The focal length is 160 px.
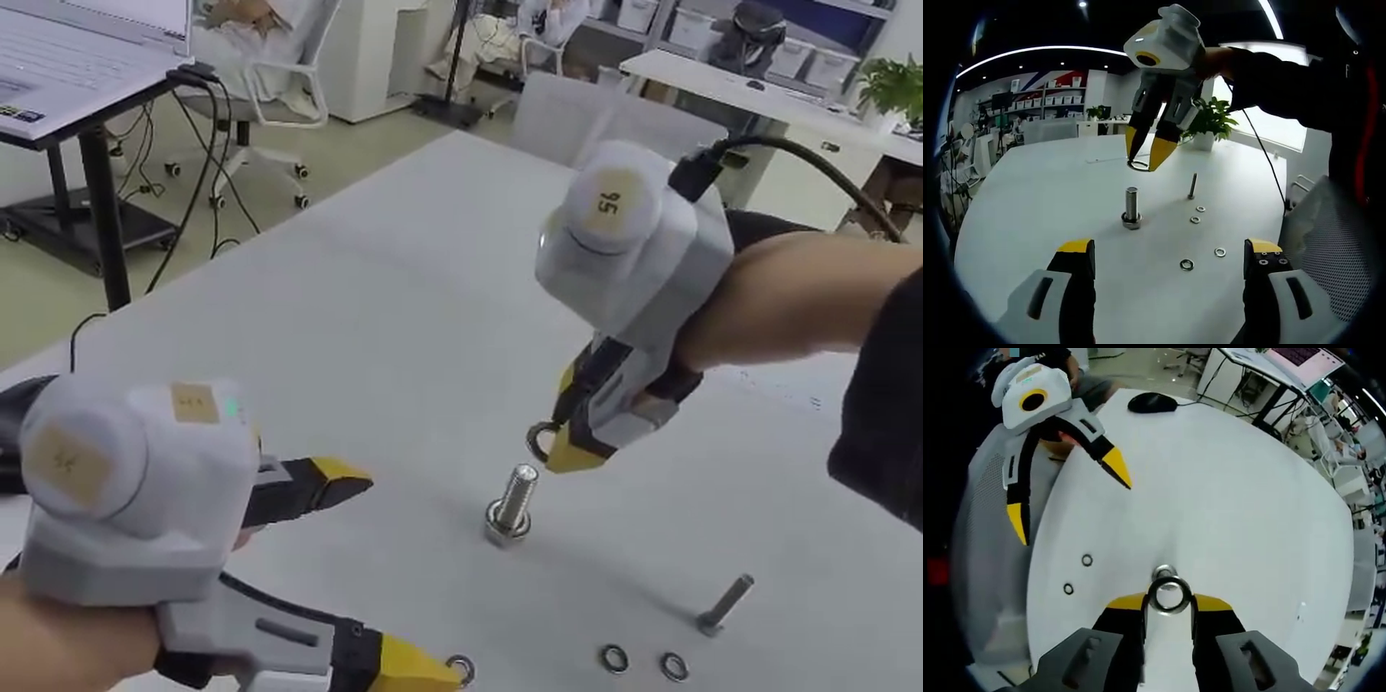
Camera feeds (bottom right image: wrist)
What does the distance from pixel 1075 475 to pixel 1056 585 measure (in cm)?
18.8

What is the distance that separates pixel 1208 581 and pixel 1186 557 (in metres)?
0.05

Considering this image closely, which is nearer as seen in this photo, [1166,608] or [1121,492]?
[1166,608]

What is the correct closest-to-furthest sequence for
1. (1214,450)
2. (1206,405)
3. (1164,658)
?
(1164,658) < (1214,450) < (1206,405)

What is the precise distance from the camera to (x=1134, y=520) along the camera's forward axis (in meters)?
0.24

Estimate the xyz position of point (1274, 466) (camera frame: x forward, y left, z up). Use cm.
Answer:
(30.1, -29.0, 13.5)

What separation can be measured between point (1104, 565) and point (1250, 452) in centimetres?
37.8

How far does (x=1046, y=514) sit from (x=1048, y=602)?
0.15m

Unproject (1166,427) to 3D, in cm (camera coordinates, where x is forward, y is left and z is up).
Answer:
(29.3, -2.0, 19.2)

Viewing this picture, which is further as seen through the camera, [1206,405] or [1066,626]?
[1206,405]

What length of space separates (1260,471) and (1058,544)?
1.384 feet

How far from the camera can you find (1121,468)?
0.16 m

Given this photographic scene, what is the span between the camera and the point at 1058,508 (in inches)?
9.27

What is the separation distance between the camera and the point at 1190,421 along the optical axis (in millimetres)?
304

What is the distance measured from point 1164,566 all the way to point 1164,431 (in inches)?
10.07

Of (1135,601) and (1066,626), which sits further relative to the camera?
(1066,626)

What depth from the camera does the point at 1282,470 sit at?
30.2 cm

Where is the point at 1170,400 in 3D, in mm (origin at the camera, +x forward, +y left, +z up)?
(287, -29, 273)

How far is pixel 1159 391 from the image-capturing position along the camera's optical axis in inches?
55.36

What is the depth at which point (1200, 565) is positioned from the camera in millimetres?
232

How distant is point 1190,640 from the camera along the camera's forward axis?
7.88 inches

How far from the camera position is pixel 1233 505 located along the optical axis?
0.26 metres

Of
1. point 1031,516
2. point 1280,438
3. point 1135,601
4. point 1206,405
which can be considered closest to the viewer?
point 1135,601
